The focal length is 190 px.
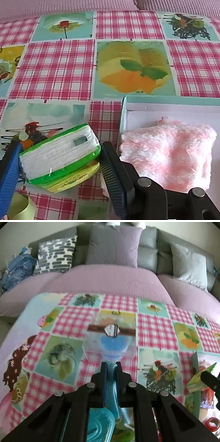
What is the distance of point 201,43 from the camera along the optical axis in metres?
0.301

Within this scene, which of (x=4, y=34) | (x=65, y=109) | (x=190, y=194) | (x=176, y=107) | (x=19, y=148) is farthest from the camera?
(x=4, y=34)

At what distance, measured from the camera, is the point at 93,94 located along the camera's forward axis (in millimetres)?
253

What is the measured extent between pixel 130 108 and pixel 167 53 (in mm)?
129

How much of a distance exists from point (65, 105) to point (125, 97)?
8.3cm

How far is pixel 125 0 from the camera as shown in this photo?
16.84 inches

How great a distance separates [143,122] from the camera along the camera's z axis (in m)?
0.225

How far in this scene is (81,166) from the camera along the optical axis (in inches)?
4.25

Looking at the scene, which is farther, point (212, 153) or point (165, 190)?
point (212, 153)

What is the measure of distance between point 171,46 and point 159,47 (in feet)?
0.074

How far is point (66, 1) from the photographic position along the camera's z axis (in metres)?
0.399

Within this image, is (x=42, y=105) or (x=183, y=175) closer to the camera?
(x=183, y=175)

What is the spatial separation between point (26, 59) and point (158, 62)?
216 mm

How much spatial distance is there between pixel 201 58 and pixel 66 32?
243mm

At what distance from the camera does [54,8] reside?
15.18 inches

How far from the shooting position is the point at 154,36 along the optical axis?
31.2cm

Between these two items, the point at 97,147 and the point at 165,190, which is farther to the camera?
the point at 97,147

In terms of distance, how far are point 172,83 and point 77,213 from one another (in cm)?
20.3

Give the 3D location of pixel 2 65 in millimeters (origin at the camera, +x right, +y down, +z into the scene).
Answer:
(-185, -77, 288)

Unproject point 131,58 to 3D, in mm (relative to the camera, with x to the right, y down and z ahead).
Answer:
(35, -77, 285)

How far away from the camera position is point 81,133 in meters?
0.111

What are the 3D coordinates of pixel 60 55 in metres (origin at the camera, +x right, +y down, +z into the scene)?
(-0.078, -0.089, 0.295)

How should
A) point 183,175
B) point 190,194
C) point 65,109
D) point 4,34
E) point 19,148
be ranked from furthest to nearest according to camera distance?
point 4,34 > point 65,109 > point 183,175 > point 19,148 > point 190,194
